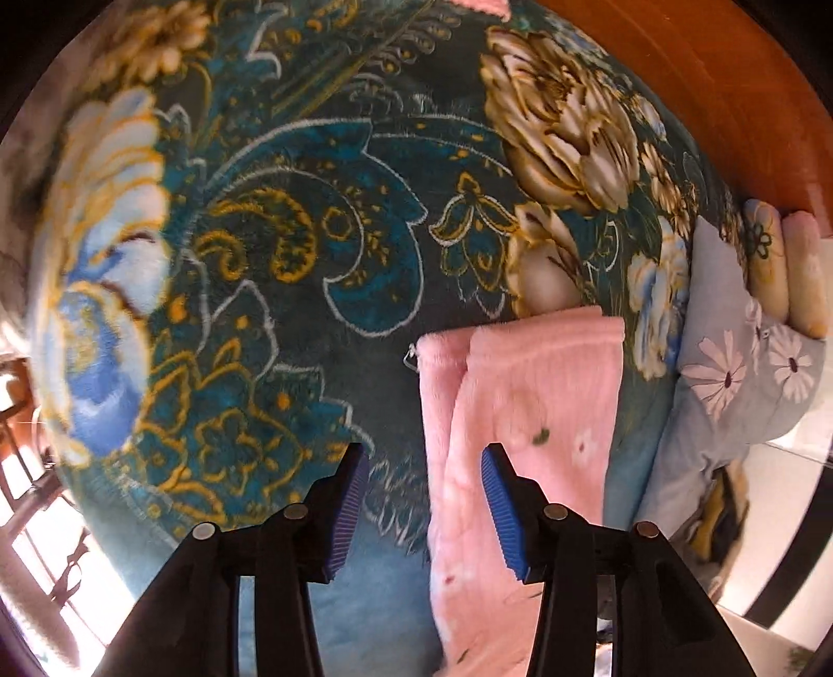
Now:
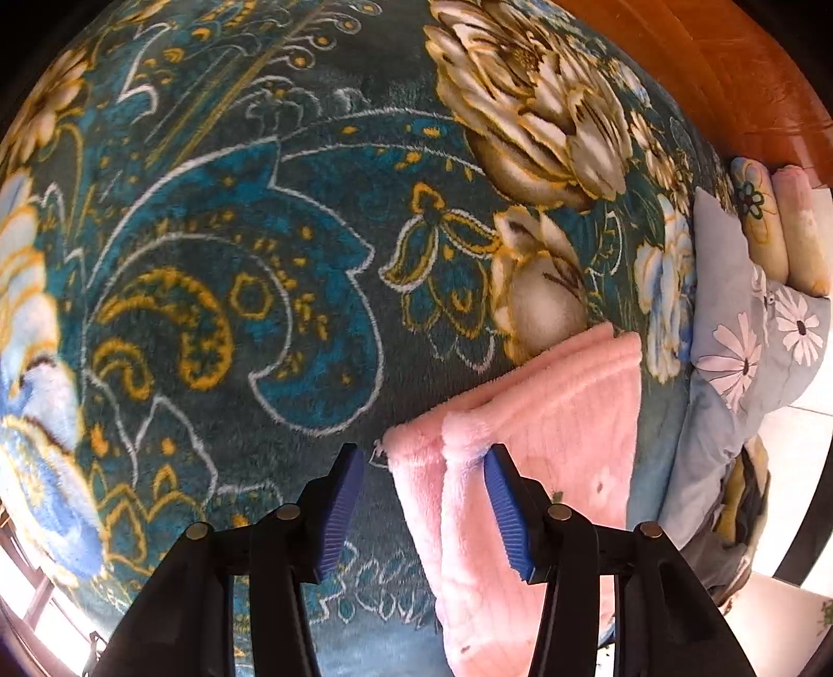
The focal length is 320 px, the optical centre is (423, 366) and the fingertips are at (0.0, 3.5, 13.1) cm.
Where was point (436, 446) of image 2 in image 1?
[457, 354]
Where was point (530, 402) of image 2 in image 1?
[530, 344]
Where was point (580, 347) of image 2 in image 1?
[572, 316]
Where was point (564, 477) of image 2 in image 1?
[551, 418]
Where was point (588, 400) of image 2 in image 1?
[575, 356]
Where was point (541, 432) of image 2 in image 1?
[535, 370]
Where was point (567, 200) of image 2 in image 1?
[575, 205]
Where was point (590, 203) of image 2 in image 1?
[593, 211]
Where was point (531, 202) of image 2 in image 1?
[545, 202]
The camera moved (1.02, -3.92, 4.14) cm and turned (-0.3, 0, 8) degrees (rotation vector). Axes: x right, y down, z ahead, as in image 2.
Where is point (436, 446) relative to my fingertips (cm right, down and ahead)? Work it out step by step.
Match in image 1: (457, 354)
Lens distortion: small
Corrected for the turn = (457, 354) rotated by (0.3, 0, -8) degrees = (455, 348)
Disparity in y = 348 − 446 = -98 px
Pixels from centre = 348 − 366 = -18 px
Depth = (focal length × move down − pixels from centre × move ahead) ÷ disparity = (320 × (-3.92) − (-18) × 4.14) ÷ (-98) = (-1254.4 − (-74.52)) ÷ (-98) = -1179.88 ÷ (-98) = 12.0 cm
Right of the camera = (x − centre x) × depth ÷ focal length = (436 − 423) × 12.0 ÷ 320 = 0.5 cm
Down from the camera = (y − centre y) × depth ÷ focal length = (446 − 366) × 12.0 ÷ 320 = 3.0 cm
From the fingertips = (right, down, depth) − fingertips = (0.5, 3.0, 12.0) − (0.0, 3.5, 13.1) = (0.5, -0.5, -1.1) cm
Is that point where the fingertips would close? yes
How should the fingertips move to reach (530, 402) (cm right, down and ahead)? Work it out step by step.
Match in image 1: (530, 344)
Lens distortion: small
Corrected for the turn = (530, 344) rotated by (0.3, 0, -8) degrees = (526, 328)
Disparity in y = 328 − 402 = -74 px
Pixels from centre = 328 − 366 = -38 px
Depth = (focal length × move down − pixels from centre × move ahead) ÷ disparity = (320 × (-3.92) − (-38) × 4.14) ÷ (-74) = (-1254.4 − (-157.32)) ÷ (-74) = -1097.08 ÷ (-74) = 14.8 cm
Right of the camera ≈ 5.2 cm
Down from the camera ≈ 1.8 cm
From the fingertips = (right, down, depth) − fingertips = (5.2, 1.8, 14.8) − (0.0, 3.5, 13.1) = (5.2, -1.7, 1.7) cm
Is that point where the fingertips would close? no
